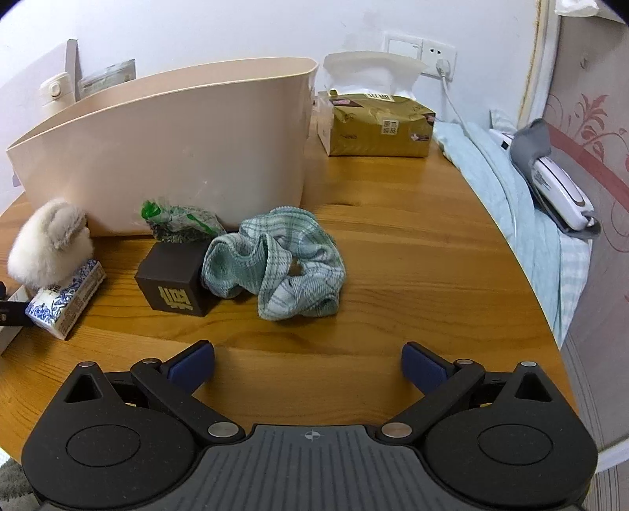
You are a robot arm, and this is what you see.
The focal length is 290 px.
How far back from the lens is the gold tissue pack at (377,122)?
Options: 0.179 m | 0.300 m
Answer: 0.300 m
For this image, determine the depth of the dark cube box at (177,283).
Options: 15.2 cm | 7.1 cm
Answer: 15.2 cm
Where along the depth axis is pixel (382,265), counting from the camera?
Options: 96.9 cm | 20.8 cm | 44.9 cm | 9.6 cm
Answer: 20.8 cm
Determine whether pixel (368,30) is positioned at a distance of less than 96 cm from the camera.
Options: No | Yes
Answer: Yes
